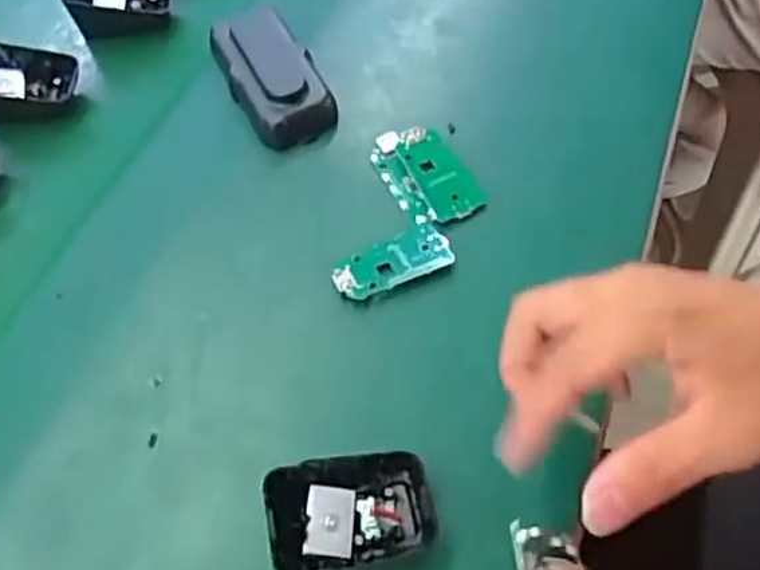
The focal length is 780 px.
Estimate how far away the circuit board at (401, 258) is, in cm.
41.8
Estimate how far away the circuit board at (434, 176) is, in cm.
45.0
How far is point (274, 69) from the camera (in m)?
0.470
